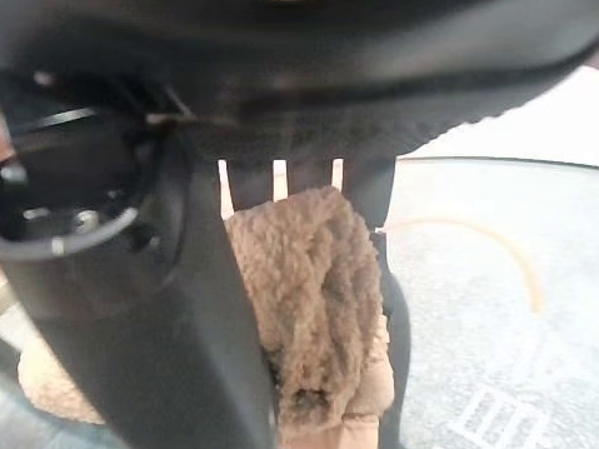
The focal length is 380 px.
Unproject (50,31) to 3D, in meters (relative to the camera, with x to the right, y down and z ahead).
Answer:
(-0.027, -0.021, 0.042)

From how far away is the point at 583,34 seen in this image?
5.0 centimetres

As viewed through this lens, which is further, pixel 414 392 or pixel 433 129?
pixel 414 392

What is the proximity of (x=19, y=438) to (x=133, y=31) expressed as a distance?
0.904ft

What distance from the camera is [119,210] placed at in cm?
4.6

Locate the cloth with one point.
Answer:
(312,290)

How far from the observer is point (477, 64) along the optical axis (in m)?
0.051

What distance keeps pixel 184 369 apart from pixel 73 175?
32 millimetres

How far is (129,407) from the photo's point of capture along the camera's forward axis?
0.057m

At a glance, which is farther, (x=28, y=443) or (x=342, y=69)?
(x=28, y=443)

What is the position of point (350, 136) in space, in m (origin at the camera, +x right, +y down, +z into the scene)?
(0.009, -0.015, 0.068)

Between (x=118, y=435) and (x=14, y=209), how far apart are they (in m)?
0.042

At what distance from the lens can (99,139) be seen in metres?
0.047

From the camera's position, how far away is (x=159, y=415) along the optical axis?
5.9 centimetres

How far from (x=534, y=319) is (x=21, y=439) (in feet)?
0.943

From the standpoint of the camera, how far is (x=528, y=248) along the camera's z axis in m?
0.189

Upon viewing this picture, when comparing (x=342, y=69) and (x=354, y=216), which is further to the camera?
(x=354, y=216)

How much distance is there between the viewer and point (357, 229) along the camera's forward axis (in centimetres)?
8.5
